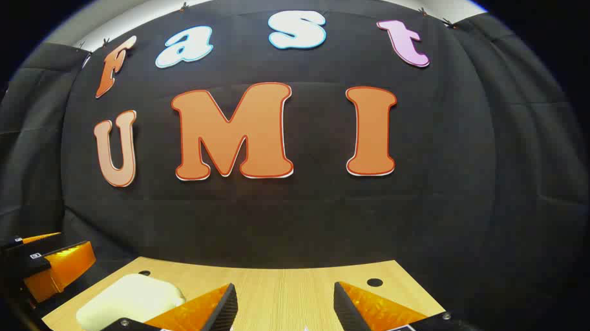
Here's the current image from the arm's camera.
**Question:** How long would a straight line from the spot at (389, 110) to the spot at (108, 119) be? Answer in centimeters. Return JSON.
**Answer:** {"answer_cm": 96.9}

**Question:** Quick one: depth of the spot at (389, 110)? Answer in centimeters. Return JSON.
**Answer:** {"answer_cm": 58.5}

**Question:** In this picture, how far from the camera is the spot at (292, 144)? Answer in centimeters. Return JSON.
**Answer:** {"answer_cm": 57.8}

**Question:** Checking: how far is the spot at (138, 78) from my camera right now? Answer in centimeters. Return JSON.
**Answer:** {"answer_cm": 53.6}

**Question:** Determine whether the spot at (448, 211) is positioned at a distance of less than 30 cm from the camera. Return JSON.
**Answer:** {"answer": false}

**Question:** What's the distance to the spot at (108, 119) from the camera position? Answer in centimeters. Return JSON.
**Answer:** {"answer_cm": 52.2}

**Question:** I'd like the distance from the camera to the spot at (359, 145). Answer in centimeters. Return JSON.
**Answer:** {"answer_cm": 59.0}

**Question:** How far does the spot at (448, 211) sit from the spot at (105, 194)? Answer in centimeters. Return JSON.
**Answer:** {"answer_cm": 132.7}

